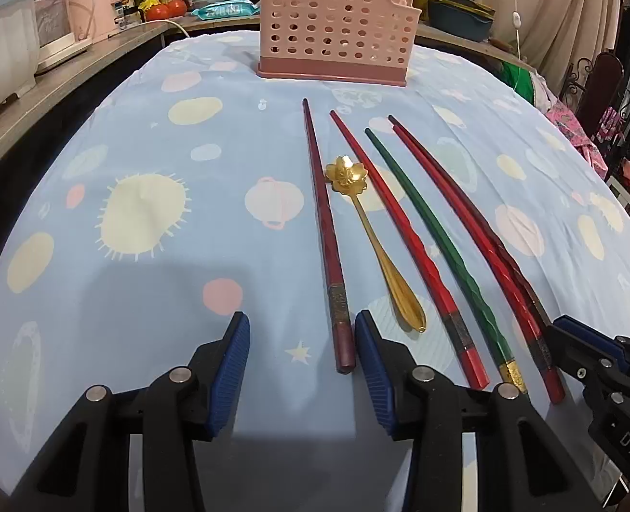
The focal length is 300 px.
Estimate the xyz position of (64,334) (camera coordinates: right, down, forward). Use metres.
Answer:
(-0.126, 0.042, 0.107)

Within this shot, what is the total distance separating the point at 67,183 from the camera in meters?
0.17

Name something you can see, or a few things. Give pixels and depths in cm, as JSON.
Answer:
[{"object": "pink basket", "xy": [336, 41], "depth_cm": 26.2}, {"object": "table", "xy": [146, 227], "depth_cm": 15.1}]

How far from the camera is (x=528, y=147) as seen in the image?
10.16 inches

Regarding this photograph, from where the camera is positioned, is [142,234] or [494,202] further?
[494,202]

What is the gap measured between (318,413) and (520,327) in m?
0.12

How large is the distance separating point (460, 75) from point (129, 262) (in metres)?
0.53

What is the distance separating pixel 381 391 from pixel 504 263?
0.411 feet

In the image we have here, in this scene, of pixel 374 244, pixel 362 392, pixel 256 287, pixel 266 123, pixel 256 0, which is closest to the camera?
pixel 362 392

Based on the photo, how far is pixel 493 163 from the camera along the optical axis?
0.733 ft

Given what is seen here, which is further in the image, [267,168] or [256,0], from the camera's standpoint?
[256,0]

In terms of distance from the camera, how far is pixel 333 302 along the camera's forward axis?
0.436ft

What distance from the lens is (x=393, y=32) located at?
0.847ft

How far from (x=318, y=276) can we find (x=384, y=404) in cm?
7.6

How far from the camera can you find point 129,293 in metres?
0.13

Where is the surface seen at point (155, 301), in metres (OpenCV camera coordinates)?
(-0.075, 0.023, 0.126)

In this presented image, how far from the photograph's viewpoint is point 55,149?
228 millimetres

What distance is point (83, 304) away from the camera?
0.12m
